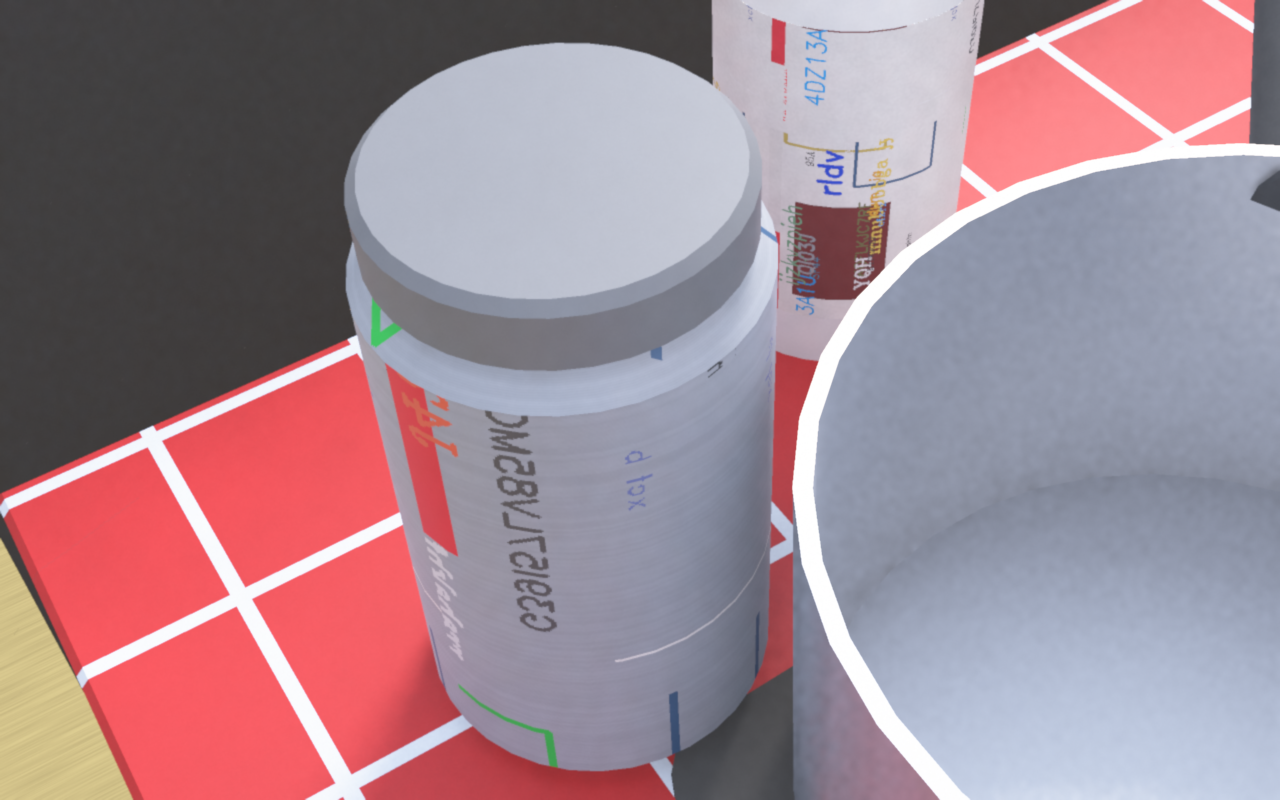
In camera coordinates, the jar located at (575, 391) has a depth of 25.0 cm.
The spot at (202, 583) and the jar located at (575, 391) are 15.8 cm apart.
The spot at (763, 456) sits 29.2 cm from the camera.
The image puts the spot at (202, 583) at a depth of 37.3 cm.
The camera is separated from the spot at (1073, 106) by 47.4 cm.
